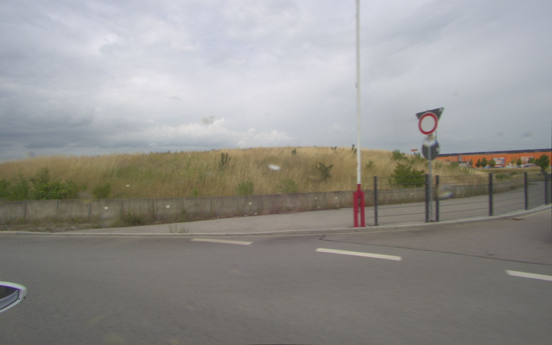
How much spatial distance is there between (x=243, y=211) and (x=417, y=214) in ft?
20.7

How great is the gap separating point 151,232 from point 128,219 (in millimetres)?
2136

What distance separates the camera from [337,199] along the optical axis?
497 inches

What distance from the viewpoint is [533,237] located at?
6.29 meters

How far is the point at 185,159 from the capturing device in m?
17.9

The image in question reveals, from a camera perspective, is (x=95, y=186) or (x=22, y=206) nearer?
(x=22, y=206)

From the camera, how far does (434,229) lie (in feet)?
24.0

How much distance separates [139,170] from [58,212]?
21.3 feet

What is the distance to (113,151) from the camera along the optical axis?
58.4 ft

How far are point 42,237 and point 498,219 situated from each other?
12.8 metres

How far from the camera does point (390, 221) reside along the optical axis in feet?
28.2

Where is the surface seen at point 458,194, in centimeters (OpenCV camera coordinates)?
(1096, 95, 1702)

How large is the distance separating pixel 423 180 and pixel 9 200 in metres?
19.7

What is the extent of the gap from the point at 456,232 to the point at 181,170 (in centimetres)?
1273

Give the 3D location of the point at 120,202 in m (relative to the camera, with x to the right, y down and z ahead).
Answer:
(-5.47, 0.83, 9.90)

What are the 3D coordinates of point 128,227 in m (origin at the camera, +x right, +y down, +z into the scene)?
(-4.33, 1.40, 8.28)

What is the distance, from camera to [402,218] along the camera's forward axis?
8.94 m

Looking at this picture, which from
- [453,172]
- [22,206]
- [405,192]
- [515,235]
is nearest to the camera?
[515,235]

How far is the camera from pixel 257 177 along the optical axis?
1501cm

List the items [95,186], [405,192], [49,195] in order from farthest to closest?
1. [405,192]
2. [95,186]
3. [49,195]

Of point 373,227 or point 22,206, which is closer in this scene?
point 373,227

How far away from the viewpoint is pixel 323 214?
1039 centimetres

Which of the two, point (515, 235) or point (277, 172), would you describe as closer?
point (515, 235)
